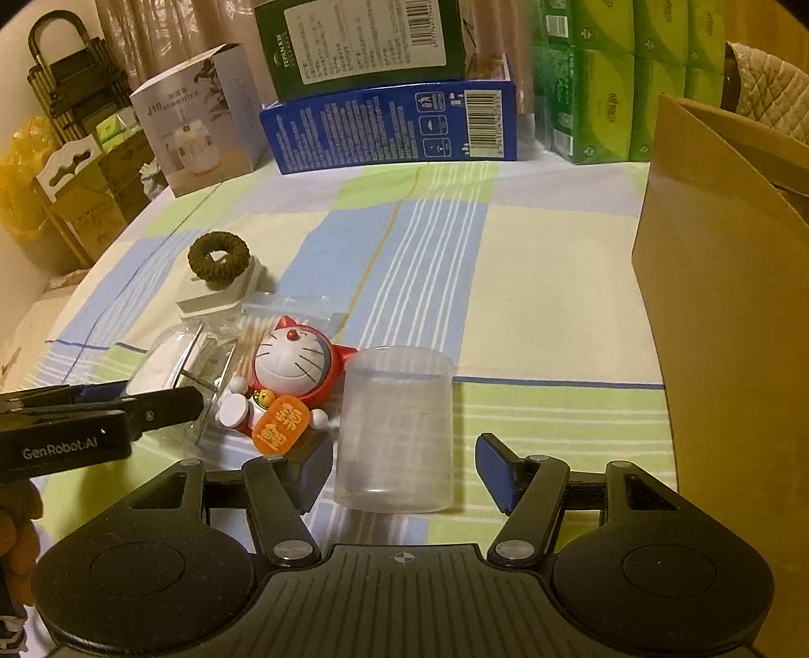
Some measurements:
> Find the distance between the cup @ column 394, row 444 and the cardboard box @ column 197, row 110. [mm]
It's about 463 mm.
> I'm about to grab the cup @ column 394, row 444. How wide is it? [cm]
Somewhere near 5.3 cm.
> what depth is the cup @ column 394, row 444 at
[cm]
16.9 cm from the camera.
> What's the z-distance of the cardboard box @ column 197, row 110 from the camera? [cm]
Close to 35.1 cm.
